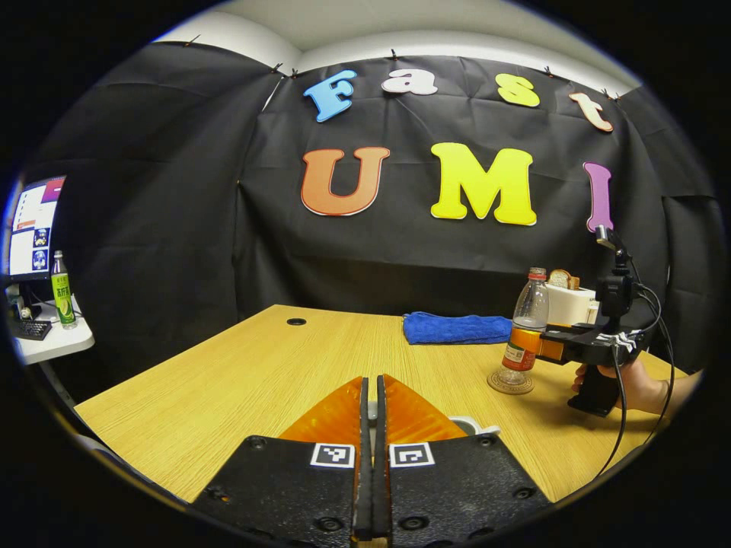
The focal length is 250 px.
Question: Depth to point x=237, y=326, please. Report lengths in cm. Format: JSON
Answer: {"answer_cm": 50.6}

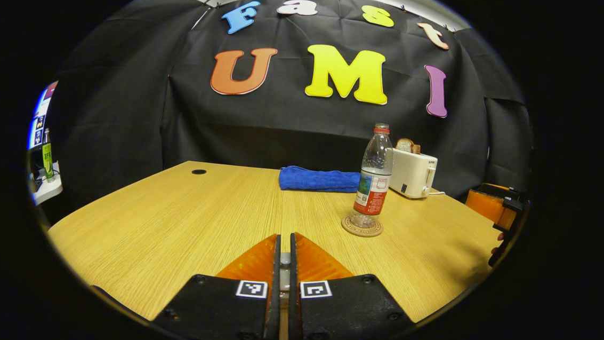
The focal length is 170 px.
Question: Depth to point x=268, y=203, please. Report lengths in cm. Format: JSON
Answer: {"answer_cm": 37.1}

